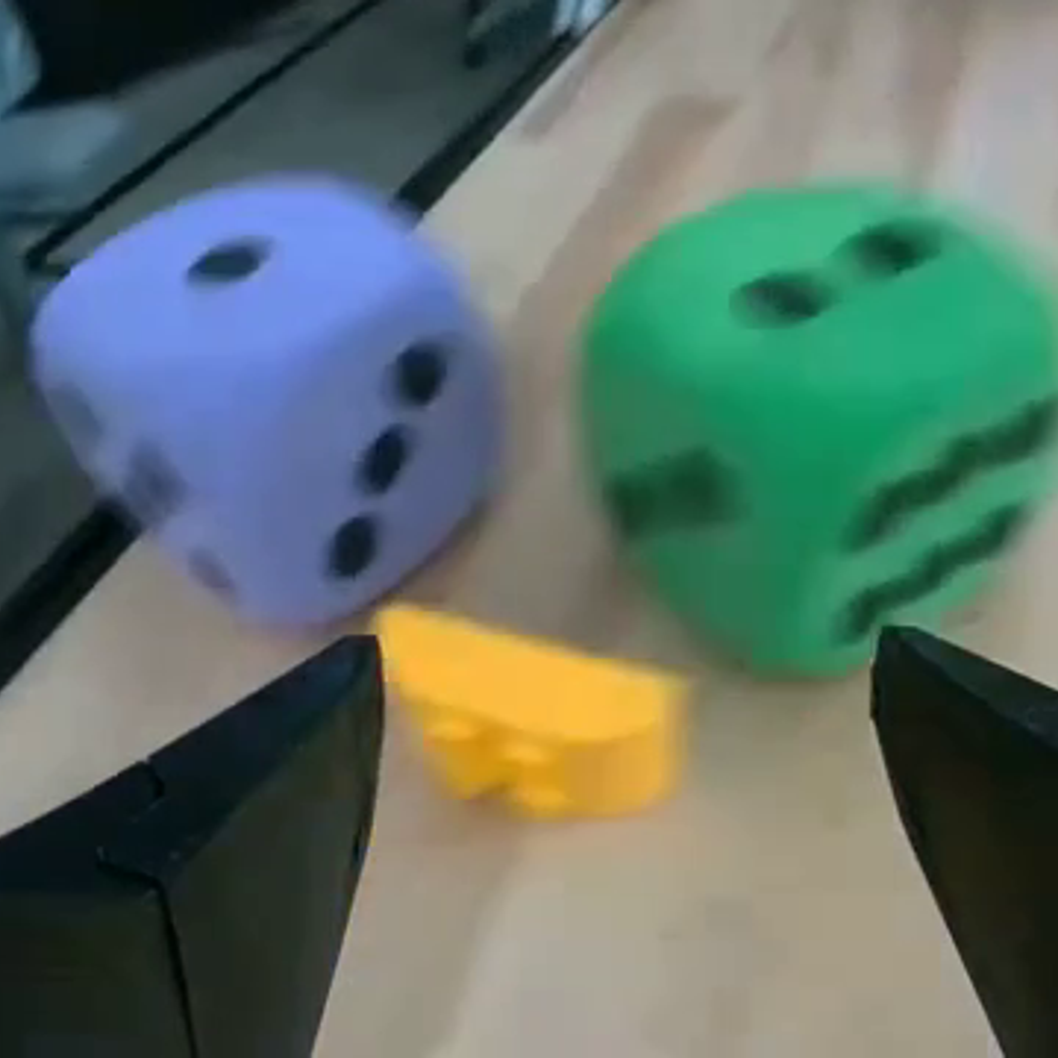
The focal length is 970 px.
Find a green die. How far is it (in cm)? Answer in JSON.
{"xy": [836, 365], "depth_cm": 16.9}
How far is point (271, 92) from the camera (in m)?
2.703
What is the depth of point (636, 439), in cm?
19.9
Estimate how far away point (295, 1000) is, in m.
0.080
